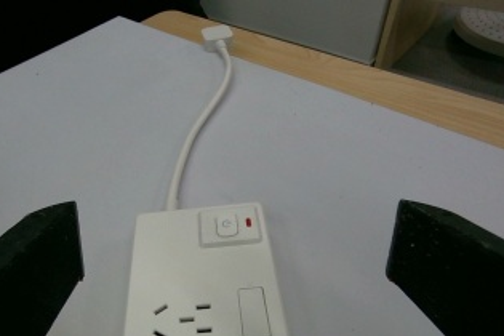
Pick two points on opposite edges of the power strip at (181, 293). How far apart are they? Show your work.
Real size ≈ 8.4 cm
Edge pixels: (128, 293), (279, 293)
Size in pixels = 279 - 128 = 151 px
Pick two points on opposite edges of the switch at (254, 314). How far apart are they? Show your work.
Real size ≈ 1.3 cm
Edge pixels: (240, 317), (265, 313)
Size in pixels = √((265 - 240)² + (317 - 313)²) = 25 px
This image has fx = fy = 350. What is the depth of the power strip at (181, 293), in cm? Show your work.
Depth = focal length · real size / size in pixels = 350 · 8.4 / 151 = 19.5 cm
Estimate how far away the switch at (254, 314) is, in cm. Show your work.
Depth = focal length · real size / size in pixels = 350 · 1.3 / 25 = 18.2 cm
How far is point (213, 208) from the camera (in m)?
0.231
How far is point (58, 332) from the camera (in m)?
0.211
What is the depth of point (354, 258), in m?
0.222
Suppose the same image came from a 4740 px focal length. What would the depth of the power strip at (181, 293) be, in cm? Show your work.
Depth = focal length · real size / size in pixels = 4740 · 8.4 / 151 = 263.7 cm
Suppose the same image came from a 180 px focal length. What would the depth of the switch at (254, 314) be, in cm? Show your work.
Depth = focal length · real size / size in pixels = 180 · 1.3 / 25 = 9.4 cm
